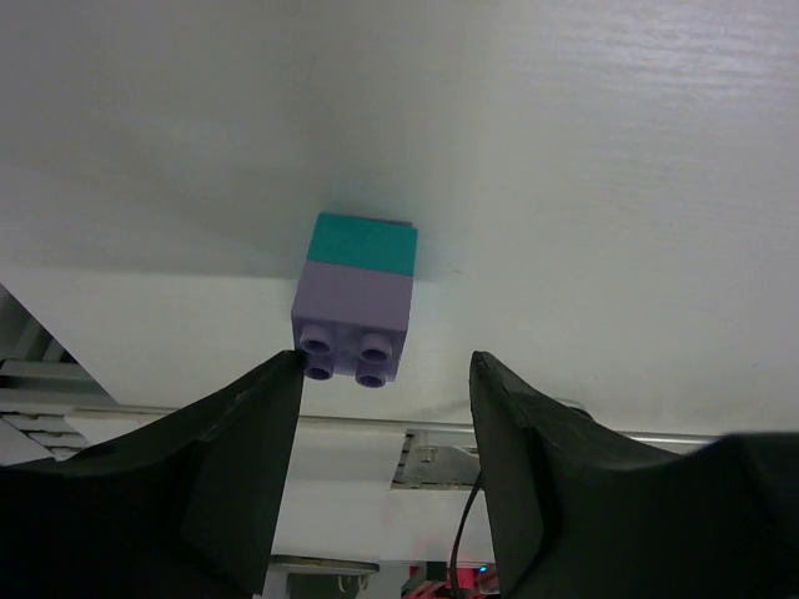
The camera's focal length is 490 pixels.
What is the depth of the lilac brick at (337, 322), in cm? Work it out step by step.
True size ≈ 3.1 cm
Endpoints: (292, 316), (406, 333)
Size in the image = √((406 − 292)² + (333 − 316)²) = 115 px
Distance = focal length × true size ÷ size in the image = 490 × 3.1 ÷ 115 = 13.2 cm
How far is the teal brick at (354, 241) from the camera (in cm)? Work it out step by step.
True size ≈ 3.1 cm
Endpoints: (314, 235), (414, 251)
Size in the image = √((414 − 314)² + (251 − 235)²) = 101 px
Distance = focal length × true size ÷ size in the image = 490 × 3.1 ÷ 101 = 15.0 cm
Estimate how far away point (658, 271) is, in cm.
17.2
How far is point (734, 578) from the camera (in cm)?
3.5
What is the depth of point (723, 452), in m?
0.035
